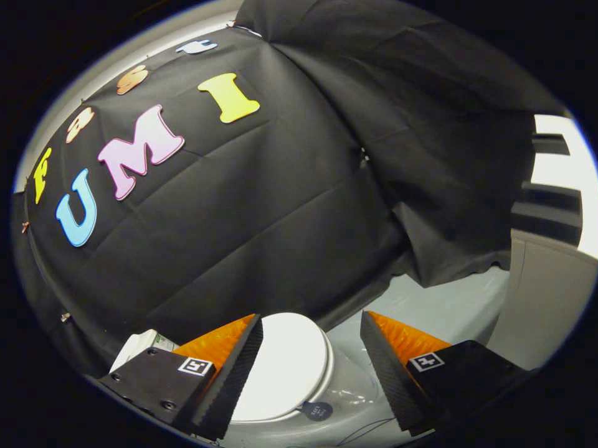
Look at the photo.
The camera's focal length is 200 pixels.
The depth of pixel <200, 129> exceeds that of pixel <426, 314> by 155 millimetres.
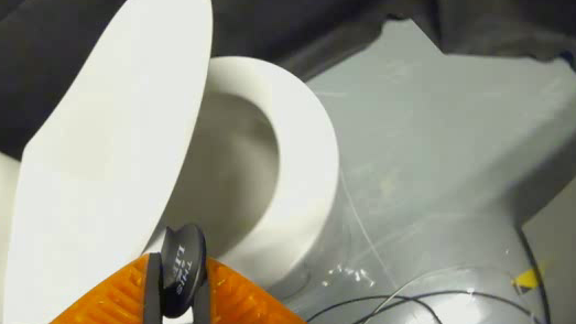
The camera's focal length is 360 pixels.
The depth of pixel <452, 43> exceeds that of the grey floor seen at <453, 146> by 114 millimetres.
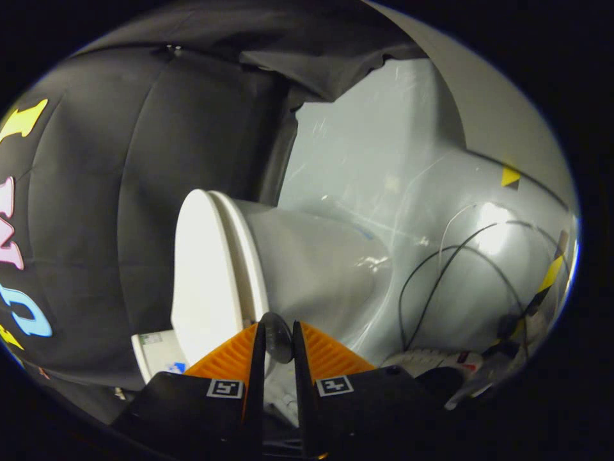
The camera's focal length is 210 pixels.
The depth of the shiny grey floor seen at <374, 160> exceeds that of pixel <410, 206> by 49 millimetres.
